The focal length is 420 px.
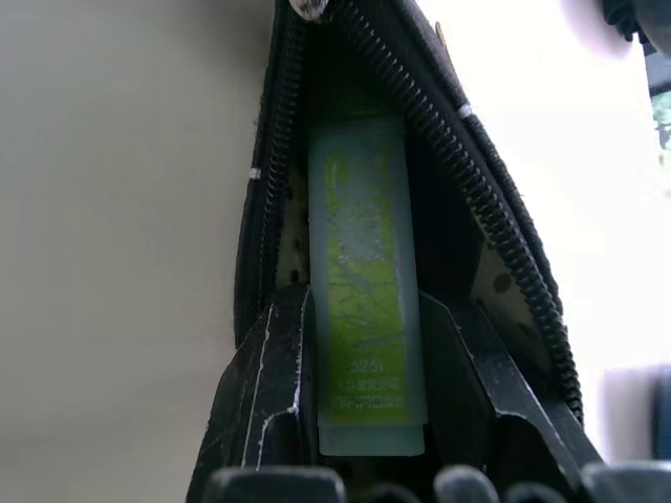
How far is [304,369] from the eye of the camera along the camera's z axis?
6.5 centimetres

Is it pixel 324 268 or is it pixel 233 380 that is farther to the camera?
pixel 324 268

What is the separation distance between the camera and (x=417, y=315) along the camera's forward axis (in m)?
0.084

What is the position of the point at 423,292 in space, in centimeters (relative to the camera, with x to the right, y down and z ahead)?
(1.9, 0.8, 8.4)

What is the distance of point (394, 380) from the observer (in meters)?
0.081

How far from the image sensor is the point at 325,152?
0.300ft

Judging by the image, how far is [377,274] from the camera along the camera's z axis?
0.086 metres

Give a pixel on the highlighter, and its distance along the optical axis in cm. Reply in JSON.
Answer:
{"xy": [362, 241], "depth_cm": 8.8}

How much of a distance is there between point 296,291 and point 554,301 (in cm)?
4.7

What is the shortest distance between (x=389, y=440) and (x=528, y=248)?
45 millimetres

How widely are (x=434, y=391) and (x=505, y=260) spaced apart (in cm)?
2.8

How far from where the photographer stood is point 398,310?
83 mm

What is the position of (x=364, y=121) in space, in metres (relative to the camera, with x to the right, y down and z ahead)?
(0.008, -0.029, 0.091)

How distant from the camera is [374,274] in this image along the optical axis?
0.281 ft

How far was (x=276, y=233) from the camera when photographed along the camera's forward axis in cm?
8.4

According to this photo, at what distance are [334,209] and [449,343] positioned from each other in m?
0.036
